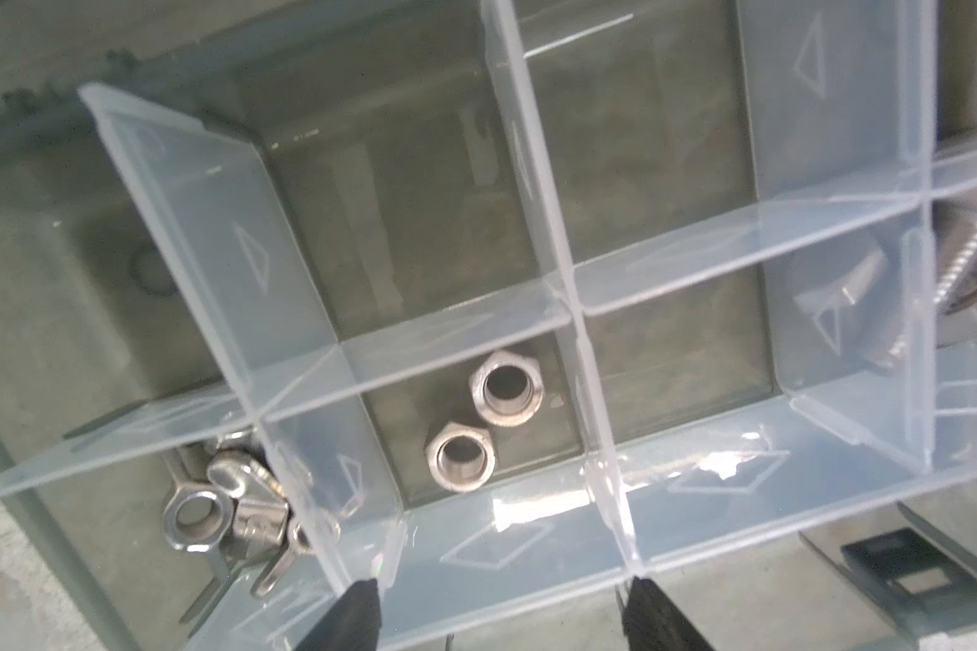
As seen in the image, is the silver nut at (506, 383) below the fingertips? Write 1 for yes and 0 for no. 0
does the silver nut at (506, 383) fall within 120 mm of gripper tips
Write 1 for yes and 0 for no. 1
